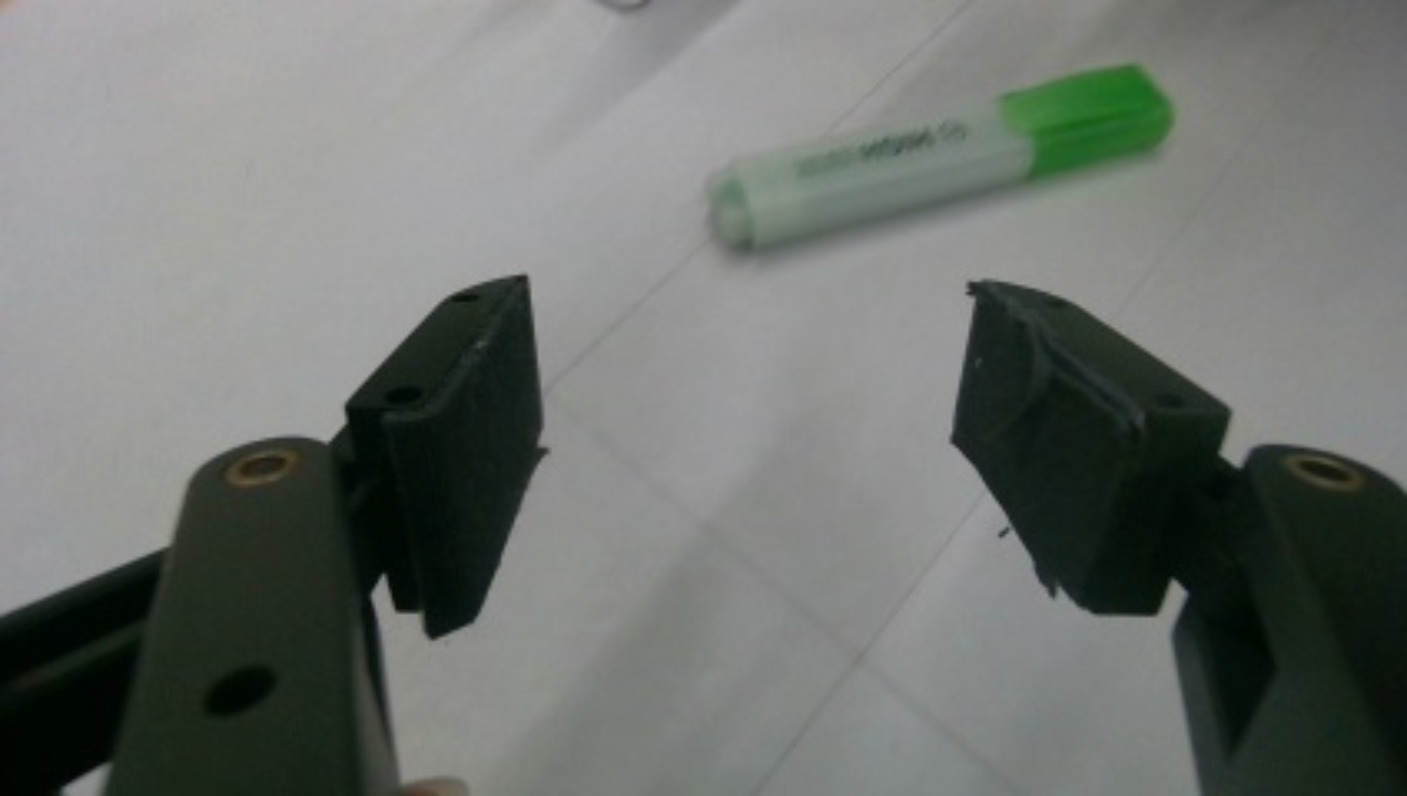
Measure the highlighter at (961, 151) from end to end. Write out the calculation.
Actual span ~ 12.1 cm
Endpoints: (711, 214), (1169, 100)
Apparent span = sqrt((1169 - 711)**2 + (214 - 100)**2) = 472 px
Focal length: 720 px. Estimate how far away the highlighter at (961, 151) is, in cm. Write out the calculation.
Distance from the camera = focal length * actual span / apparent span = 720 * 12.1 / 472 = 18.5 cm
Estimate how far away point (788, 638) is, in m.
0.142
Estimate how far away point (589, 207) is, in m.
0.201
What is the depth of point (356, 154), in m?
0.221
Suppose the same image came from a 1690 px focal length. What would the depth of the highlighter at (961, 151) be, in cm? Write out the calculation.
Distance from the camera = focal length * actual span / apparent span = 1690 * 12.1 / 472 = 43.3 cm
